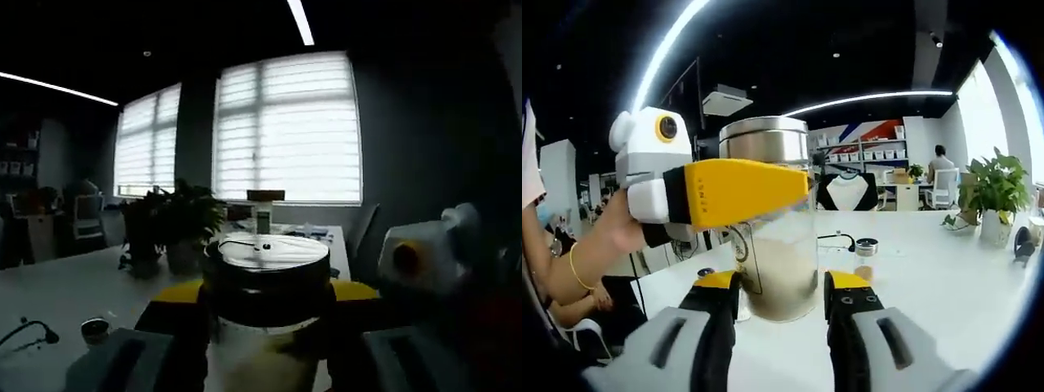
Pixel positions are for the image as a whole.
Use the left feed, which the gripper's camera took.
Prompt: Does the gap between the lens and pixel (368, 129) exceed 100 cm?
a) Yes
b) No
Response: a)

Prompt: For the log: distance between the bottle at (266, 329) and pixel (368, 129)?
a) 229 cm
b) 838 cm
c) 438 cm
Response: a)

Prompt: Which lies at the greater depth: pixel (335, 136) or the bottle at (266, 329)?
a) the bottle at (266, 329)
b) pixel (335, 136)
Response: b)

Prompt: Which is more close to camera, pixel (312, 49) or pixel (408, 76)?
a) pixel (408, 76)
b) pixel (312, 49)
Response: a)

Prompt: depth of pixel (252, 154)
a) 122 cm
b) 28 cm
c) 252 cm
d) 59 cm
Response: c)

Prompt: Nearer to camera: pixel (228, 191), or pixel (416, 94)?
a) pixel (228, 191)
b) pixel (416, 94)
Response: b)

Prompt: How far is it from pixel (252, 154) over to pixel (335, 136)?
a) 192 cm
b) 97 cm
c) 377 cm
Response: b)

